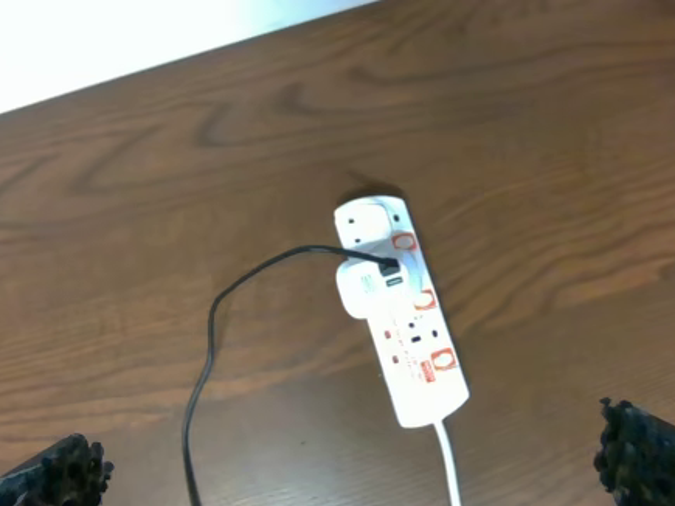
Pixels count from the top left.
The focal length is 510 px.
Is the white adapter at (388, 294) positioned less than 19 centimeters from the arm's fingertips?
no
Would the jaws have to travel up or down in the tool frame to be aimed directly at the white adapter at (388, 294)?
down
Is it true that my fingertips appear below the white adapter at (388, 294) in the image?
yes
